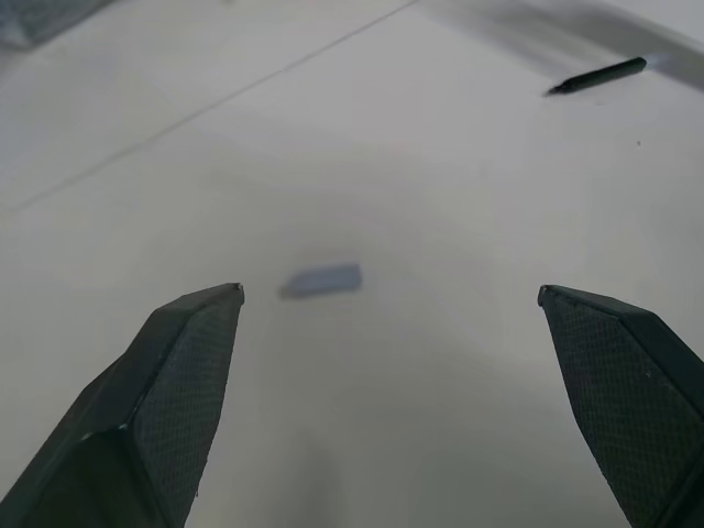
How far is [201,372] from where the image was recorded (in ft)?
0.250

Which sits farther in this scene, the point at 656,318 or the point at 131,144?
the point at 131,144

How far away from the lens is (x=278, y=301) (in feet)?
0.629

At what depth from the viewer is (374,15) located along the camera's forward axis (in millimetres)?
360

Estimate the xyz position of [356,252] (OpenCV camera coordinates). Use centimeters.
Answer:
(0.2, -0.7, 21.3)

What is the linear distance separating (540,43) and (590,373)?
1.167 feet

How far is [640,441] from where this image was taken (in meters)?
0.067

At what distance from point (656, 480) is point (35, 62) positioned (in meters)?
0.393

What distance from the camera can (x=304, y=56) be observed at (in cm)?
31.4

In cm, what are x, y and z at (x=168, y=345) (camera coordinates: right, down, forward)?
(-2.8, 1.2, 6.6)

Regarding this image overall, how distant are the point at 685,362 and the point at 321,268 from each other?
0.512 feet

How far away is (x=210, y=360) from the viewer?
8.1 cm

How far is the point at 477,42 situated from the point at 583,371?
0.335 metres

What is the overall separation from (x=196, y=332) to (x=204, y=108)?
236 mm

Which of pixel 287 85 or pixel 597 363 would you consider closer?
pixel 597 363

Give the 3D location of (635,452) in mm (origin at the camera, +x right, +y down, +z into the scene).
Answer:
(45, 30, 68)

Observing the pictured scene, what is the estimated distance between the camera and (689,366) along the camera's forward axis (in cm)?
6.3

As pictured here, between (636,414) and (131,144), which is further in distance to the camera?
(131,144)

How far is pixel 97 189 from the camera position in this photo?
0.750 ft

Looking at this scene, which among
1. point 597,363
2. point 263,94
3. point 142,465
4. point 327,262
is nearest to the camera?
point 142,465

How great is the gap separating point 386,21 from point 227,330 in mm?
345

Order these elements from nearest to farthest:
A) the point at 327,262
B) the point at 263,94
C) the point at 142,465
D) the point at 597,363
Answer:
the point at 142,465 < the point at 597,363 < the point at 327,262 < the point at 263,94

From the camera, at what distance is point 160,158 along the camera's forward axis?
244 mm
